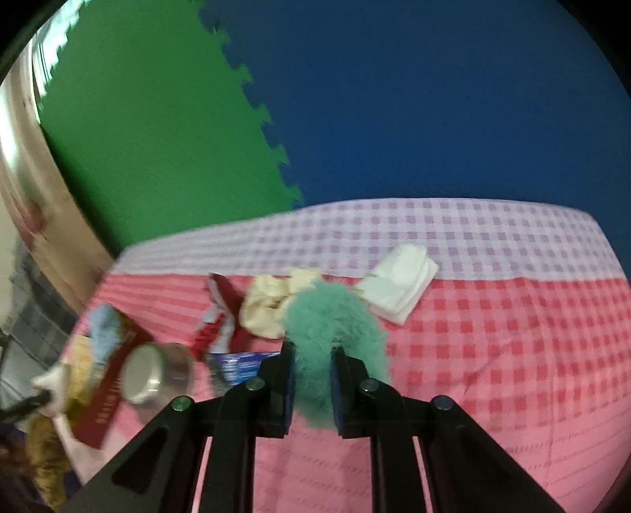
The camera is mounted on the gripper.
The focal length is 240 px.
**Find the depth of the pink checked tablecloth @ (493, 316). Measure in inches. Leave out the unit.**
7.7

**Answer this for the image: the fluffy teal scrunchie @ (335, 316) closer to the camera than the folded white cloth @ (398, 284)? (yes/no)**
Yes.

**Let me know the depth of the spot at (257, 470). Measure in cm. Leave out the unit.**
15.7

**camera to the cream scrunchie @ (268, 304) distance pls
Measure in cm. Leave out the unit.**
26.5

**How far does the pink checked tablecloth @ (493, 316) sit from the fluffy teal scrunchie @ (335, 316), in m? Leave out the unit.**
0.194

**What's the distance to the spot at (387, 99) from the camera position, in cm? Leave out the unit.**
25.6

